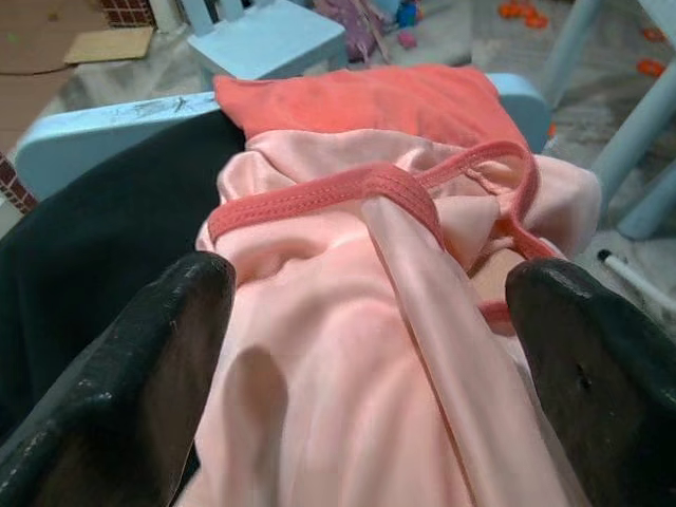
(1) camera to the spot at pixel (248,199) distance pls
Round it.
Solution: I'd estimate 17 cm.
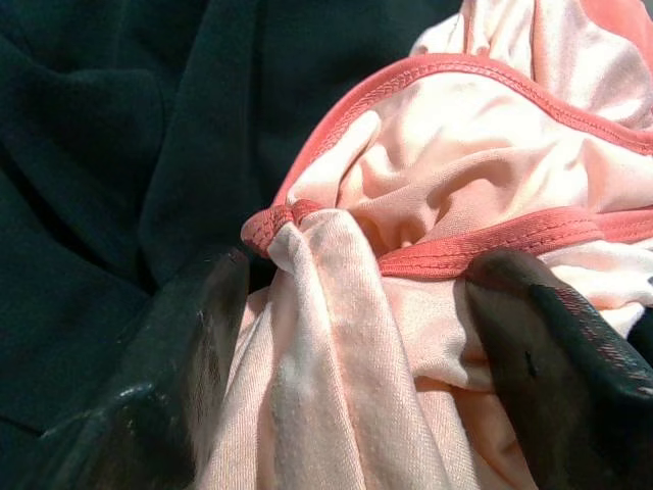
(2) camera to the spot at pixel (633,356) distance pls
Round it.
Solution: I'd estimate 6 cm.
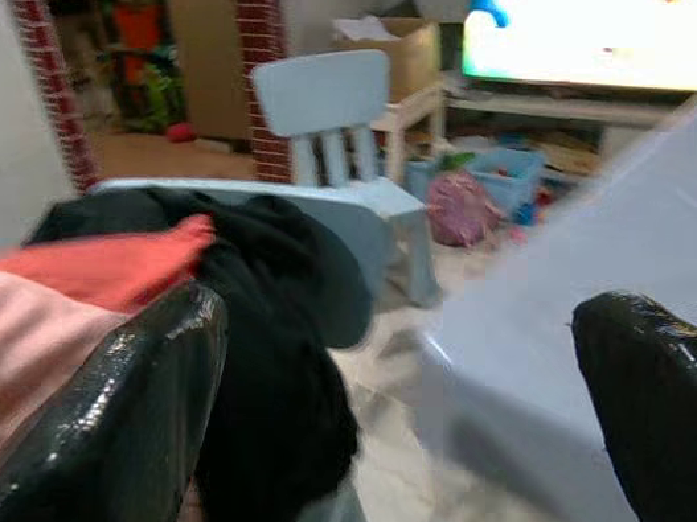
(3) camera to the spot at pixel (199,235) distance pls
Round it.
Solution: I'd estimate 45 cm.
